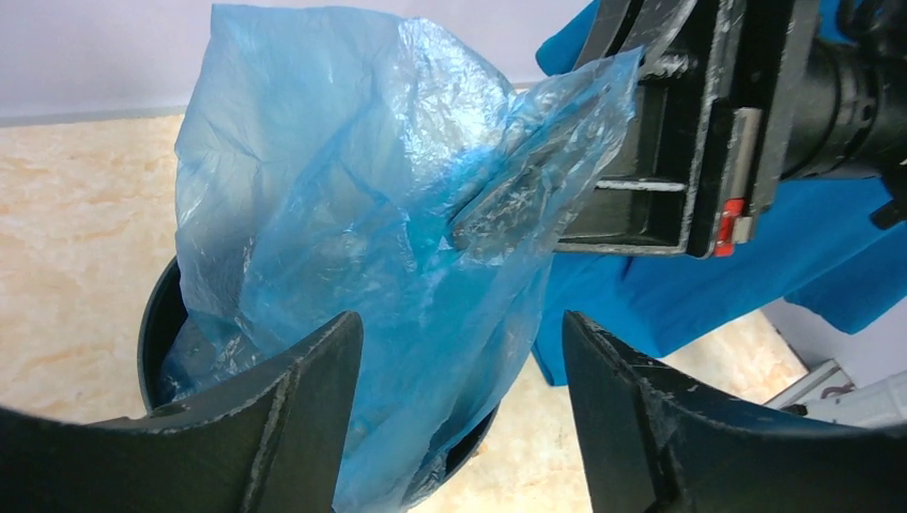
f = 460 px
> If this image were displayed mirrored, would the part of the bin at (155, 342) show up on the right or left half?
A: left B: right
B
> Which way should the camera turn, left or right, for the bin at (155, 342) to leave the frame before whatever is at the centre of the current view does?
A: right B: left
A
